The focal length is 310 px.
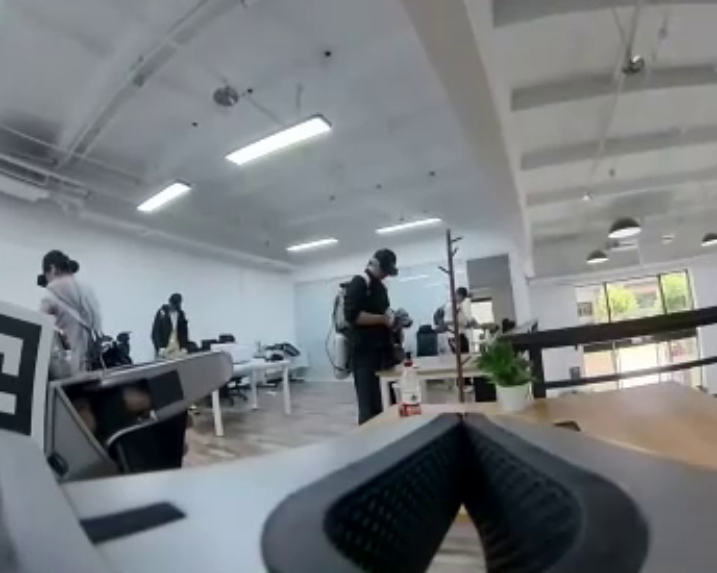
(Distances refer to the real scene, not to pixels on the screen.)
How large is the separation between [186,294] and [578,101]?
7332 millimetres

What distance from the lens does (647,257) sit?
4896mm

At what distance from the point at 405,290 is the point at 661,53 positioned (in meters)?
6.130

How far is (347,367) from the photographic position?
294.6 centimetres

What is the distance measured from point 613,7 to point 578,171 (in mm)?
3663

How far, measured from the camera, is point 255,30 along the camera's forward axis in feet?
8.032

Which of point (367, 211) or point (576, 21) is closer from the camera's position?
point (576, 21)

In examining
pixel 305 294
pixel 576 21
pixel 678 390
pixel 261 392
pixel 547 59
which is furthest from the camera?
pixel 305 294

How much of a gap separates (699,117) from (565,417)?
18.331 feet

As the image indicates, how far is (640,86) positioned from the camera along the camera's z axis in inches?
91.37

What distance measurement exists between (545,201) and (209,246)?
677.3 cm

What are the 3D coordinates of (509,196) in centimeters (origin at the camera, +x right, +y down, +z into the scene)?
(131.7, -80.8, 250.0)

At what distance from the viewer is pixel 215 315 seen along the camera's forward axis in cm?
665.4

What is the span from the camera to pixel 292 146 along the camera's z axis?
4486 mm

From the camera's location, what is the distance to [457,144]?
430.1 cm

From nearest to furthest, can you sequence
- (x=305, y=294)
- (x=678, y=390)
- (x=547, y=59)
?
(x=678, y=390) → (x=547, y=59) → (x=305, y=294)

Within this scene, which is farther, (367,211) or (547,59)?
(367,211)

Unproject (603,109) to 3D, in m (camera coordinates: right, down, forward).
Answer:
(3.192, -2.466, 3.004)

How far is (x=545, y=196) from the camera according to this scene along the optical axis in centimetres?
544.0

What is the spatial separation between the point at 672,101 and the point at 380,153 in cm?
446.3

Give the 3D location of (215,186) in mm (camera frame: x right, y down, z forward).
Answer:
(-2628, -1722, 5629)

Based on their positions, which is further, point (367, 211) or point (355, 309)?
point (367, 211)

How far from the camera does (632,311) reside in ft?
16.541
